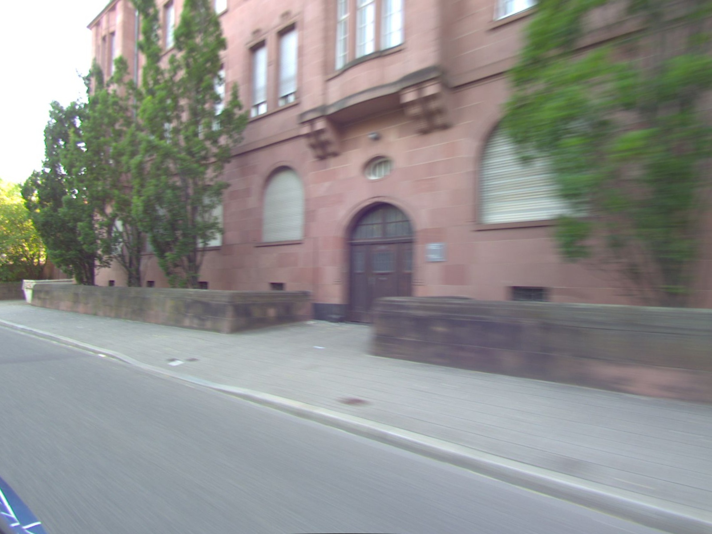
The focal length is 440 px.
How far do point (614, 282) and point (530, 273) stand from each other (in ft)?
4.89

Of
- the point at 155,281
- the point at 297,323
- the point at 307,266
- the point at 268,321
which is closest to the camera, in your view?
the point at 268,321

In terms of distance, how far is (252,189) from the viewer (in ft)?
50.2

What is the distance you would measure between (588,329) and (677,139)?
7.58 ft

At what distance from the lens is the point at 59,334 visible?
11.6m

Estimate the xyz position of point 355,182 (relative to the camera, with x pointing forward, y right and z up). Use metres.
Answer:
(12.26, -0.02, 2.28)

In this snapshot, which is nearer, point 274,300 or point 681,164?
point 681,164

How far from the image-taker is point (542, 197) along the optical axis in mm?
9239

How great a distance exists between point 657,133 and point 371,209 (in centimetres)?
801

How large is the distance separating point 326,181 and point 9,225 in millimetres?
24798

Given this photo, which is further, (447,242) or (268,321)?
(268,321)

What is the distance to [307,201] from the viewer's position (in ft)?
44.3

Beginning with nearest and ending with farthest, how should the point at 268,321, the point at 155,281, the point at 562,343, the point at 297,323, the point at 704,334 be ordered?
the point at 704,334 → the point at 562,343 → the point at 268,321 → the point at 297,323 → the point at 155,281

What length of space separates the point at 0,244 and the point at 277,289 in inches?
888

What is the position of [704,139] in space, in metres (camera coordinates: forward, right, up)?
(5.65, 4.37, 1.56)

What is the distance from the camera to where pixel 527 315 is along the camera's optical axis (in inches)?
243

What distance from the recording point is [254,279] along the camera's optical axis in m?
15.0

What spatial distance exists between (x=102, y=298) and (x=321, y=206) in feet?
30.6

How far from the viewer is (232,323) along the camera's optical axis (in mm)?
10844

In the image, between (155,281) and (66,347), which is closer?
(66,347)

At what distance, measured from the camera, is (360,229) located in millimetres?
12928

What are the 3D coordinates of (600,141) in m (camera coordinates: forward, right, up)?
(5.30, 2.88, 1.44)

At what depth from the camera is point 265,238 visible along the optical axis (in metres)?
15.1
